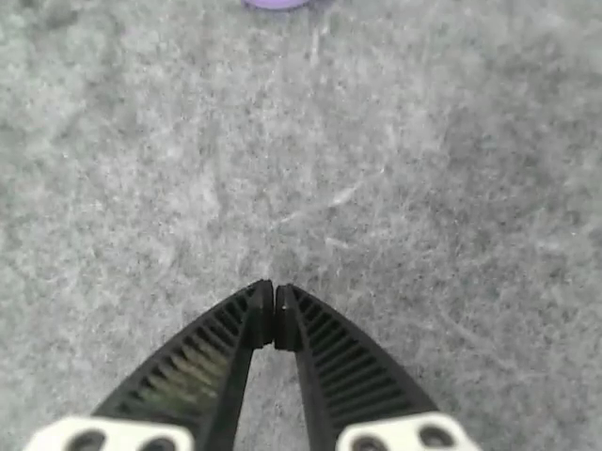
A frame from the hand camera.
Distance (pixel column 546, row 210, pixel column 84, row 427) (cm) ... 13.9
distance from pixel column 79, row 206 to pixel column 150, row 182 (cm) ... 2.4
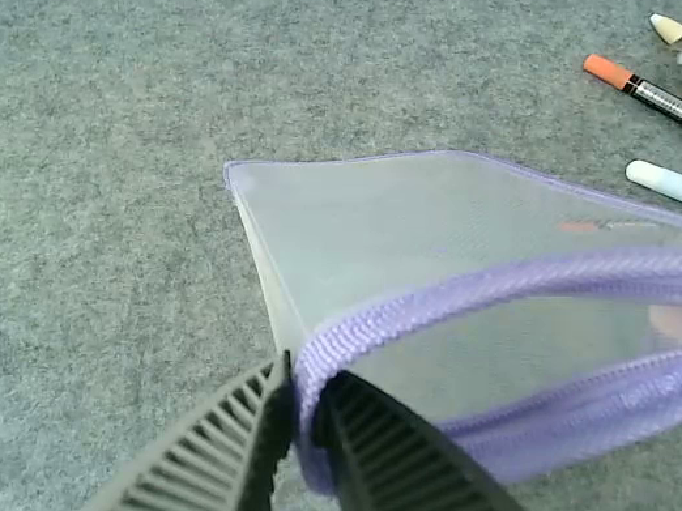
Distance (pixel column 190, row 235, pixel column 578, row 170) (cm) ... 20.8
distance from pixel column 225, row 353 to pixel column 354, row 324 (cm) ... 17.9
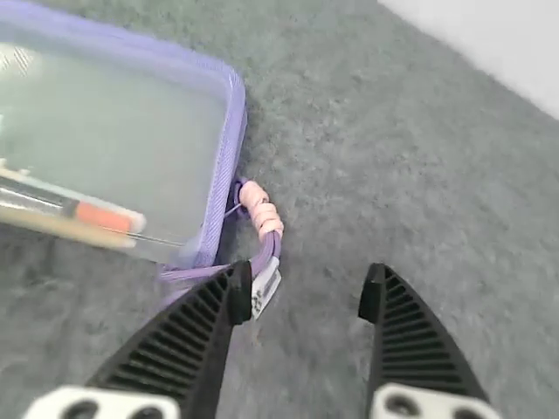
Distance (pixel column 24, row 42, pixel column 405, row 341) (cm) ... 26.6
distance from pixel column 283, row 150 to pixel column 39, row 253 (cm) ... 15.6
